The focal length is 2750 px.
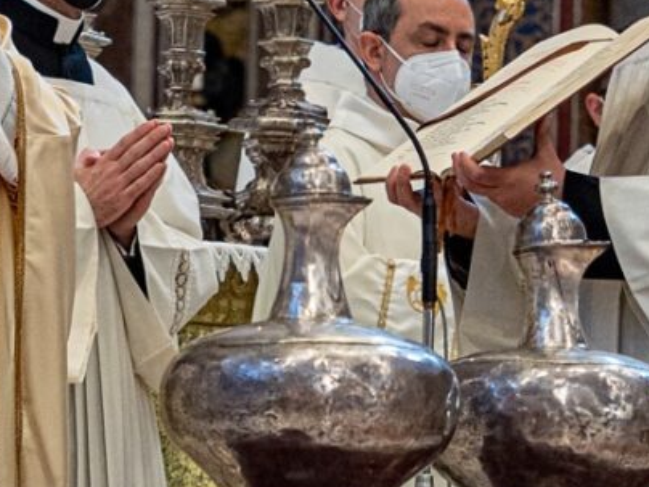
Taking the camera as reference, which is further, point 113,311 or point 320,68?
point 320,68

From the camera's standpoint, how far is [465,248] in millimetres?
4274

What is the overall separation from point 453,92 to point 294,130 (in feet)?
2.85

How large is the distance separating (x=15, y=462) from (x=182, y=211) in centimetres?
144

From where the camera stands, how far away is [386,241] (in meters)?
5.66

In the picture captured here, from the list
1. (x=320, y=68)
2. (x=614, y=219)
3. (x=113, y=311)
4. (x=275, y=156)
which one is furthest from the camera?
(x=320, y=68)

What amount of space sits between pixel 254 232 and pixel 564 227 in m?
2.74

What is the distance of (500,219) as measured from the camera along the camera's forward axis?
4117 mm

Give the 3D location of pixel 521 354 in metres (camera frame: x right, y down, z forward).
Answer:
(0.22, 0.12, 3.04)

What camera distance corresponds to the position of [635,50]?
3.98 meters

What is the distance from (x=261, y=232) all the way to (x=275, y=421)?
3.15m

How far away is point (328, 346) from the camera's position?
275 cm

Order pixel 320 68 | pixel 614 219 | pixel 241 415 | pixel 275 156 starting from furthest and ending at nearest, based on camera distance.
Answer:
pixel 320 68
pixel 275 156
pixel 614 219
pixel 241 415

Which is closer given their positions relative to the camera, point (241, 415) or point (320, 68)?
point (241, 415)

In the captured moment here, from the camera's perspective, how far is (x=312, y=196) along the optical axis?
2907mm

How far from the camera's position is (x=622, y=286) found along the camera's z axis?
4148 mm

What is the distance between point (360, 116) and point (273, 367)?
129 inches

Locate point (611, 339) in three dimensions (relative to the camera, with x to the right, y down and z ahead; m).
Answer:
(0.43, 0.15, 4.16)

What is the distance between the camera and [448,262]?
14.2ft

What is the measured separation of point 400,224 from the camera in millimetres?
5701

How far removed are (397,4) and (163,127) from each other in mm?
1245

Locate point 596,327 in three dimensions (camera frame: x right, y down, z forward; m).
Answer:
(0.41, 0.13, 4.16)

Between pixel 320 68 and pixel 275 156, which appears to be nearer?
pixel 275 156
